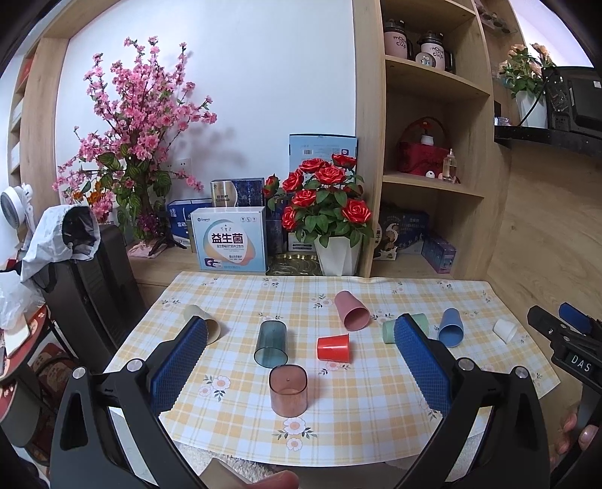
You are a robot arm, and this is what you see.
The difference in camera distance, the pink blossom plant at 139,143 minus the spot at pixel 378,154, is 9 cm.
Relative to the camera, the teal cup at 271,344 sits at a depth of 42 cm.
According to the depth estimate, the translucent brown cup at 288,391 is 32 cm from the camera.
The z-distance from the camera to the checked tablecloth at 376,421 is 32 cm.
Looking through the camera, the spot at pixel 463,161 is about 69 cm away.
